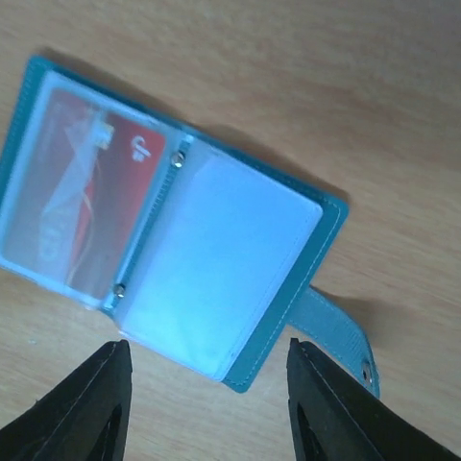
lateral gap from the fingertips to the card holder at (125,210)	left by 0.038 meters
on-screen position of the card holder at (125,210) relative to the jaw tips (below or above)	above
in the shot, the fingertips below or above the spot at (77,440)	above
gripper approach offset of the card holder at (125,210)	0.087 meters
